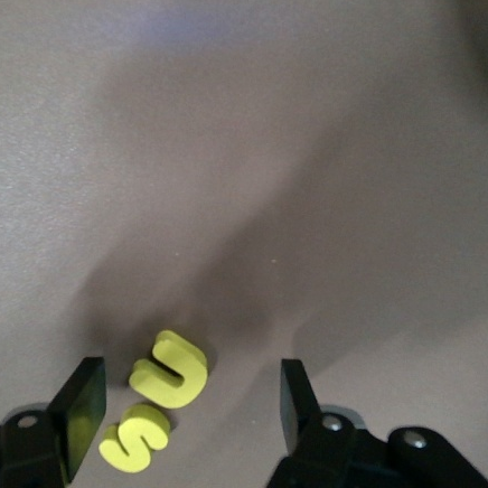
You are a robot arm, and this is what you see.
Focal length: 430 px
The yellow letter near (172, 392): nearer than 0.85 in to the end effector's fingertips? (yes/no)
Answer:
yes
